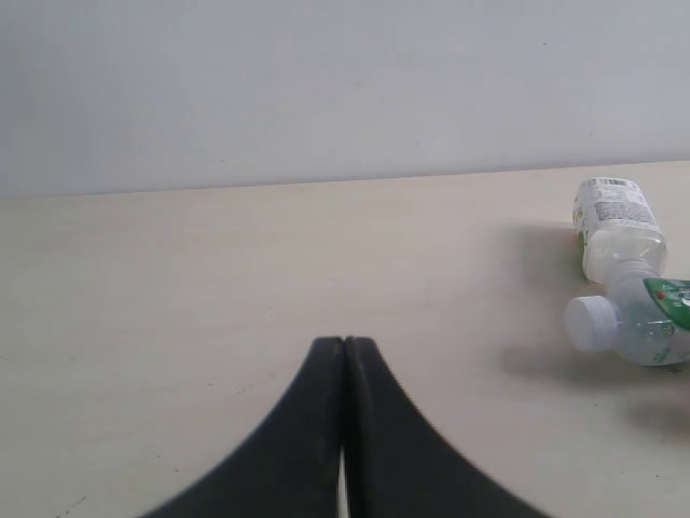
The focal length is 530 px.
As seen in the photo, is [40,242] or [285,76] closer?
[40,242]

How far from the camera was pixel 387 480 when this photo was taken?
66 mm

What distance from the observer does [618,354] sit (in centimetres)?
41.6

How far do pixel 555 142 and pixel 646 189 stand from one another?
12.9 cm

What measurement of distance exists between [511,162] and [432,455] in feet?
2.37

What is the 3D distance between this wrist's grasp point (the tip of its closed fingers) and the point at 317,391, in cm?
3.0

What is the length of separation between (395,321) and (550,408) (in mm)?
136

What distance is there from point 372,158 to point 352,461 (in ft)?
2.07

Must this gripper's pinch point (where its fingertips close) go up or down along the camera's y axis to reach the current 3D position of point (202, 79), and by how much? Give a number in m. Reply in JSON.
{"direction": "up", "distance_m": 0.213}

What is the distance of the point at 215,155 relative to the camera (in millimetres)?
672

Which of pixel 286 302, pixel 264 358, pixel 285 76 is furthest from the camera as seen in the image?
pixel 285 76

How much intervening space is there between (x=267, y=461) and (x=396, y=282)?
43.4cm

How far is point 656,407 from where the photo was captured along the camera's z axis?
0.37 meters

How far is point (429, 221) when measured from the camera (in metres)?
0.60

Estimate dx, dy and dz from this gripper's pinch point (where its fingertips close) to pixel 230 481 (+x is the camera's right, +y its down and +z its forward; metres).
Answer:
(-0.015, -0.002, -0.055)

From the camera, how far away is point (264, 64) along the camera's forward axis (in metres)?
0.62

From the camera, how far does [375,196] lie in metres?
0.66

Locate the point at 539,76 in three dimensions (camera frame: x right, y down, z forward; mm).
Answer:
(252, -204, 687)

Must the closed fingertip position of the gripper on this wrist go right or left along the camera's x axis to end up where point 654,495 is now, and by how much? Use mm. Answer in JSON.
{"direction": "right", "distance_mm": 180}

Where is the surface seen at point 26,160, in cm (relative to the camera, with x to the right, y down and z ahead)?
(-37.7, -8.9, 63.9)

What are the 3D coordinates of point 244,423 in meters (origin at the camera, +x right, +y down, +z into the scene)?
(-0.066, 0.126, 0.357)

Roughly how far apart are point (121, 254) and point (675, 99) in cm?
73.8

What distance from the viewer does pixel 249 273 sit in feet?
1.68

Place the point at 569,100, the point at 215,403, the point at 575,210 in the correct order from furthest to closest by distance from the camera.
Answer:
1. the point at 569,100
2. the point at 575,210
3. the point at 215,403

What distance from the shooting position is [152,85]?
0.62m

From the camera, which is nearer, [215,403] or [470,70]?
[215,403]

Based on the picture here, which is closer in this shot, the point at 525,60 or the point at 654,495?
the point at 654,495
